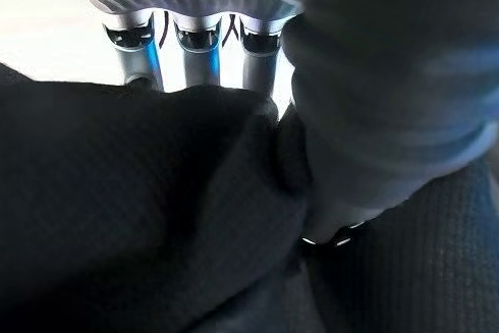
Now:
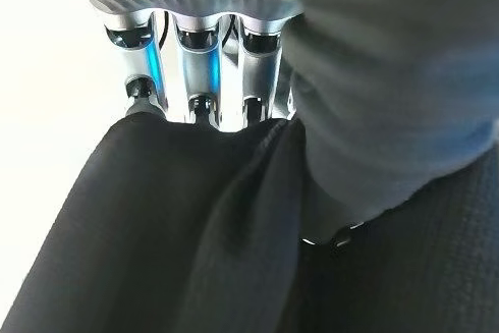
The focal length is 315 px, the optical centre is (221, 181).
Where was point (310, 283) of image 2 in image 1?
on the gripper
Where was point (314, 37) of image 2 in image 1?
on the gripper
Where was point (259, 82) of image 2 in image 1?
on the gripper
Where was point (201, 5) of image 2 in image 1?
on the gripper
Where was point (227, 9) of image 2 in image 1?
on the gripper
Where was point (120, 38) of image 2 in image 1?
on the gripper
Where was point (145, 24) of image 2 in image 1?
on the gripper
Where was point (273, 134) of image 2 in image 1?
on the gripper
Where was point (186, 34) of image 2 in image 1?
on the gripper
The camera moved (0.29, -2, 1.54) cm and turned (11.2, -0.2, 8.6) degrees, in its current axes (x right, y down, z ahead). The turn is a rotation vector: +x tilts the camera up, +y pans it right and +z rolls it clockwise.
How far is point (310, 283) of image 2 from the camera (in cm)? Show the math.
In image 1: it moves with the camera, so can't triangulate
Estimated depth ≈ 6.5 cm
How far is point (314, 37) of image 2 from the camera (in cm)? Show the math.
In image 1: it moves with the camera, so can't triangulate
Estimated depth ≈ 4.7 cm
